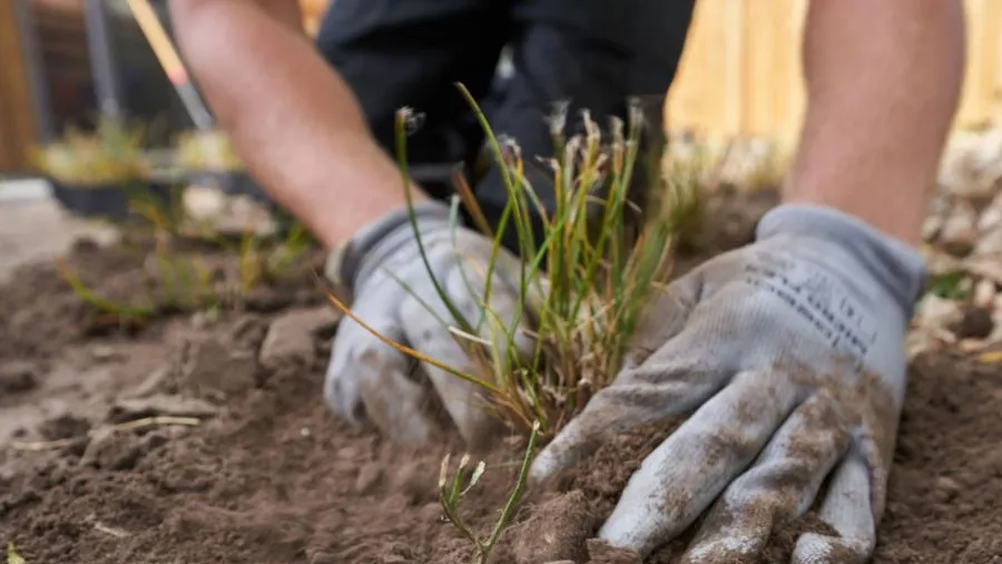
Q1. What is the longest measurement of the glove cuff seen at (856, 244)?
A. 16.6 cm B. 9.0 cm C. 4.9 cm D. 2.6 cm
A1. B. 9.0 cm

